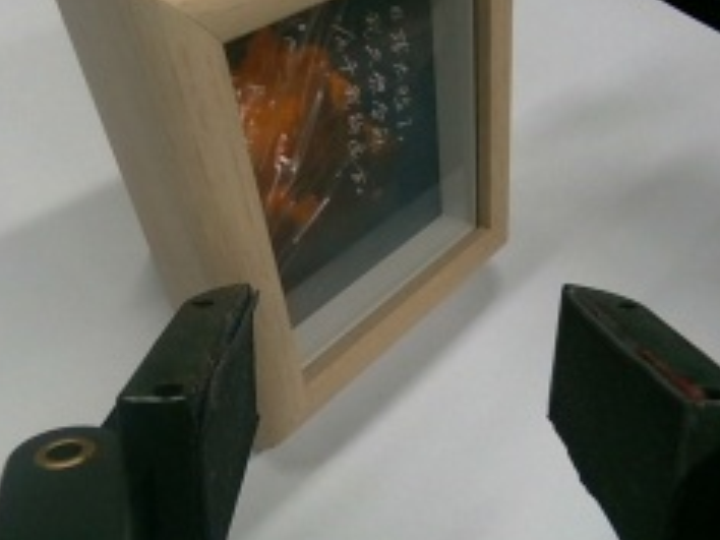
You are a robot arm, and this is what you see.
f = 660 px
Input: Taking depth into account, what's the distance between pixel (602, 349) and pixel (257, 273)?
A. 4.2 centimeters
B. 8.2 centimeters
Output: B
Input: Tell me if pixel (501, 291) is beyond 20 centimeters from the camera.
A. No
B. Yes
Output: B
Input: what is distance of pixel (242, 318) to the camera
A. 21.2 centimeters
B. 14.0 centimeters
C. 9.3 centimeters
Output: C
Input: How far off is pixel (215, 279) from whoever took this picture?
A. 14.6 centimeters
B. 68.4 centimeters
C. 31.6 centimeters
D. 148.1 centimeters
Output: A
